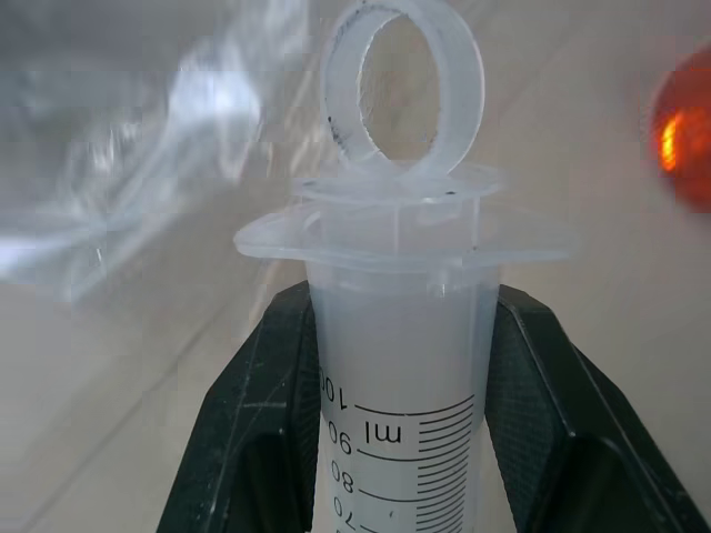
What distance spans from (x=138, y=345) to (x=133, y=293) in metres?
0.02

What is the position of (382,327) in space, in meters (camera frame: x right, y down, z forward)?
(0.005, 0.010, 0.075)

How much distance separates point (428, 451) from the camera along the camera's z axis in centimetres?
8.1

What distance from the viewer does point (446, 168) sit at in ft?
0.24

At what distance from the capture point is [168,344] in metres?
0.17

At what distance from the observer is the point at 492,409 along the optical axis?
83mm

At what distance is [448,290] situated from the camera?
0.237ft

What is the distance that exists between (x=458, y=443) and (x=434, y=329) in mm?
26

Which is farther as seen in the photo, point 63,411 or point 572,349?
point 63,411

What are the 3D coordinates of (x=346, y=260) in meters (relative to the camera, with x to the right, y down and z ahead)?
(-0.002, -0.001, 0.073)

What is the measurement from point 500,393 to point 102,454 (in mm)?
157

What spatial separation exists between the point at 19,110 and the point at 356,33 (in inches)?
6.17

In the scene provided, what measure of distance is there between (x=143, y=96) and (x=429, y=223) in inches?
5.62

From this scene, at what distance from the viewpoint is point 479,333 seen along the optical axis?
0.257 ft

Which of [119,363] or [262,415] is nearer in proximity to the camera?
[262,415]

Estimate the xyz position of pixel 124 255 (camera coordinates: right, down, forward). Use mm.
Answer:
(-85, -5, 161)

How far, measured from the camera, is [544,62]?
194 millimetres

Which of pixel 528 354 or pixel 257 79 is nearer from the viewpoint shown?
pixel 528 354

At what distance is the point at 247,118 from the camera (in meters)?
0.17

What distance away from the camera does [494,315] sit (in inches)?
3.18
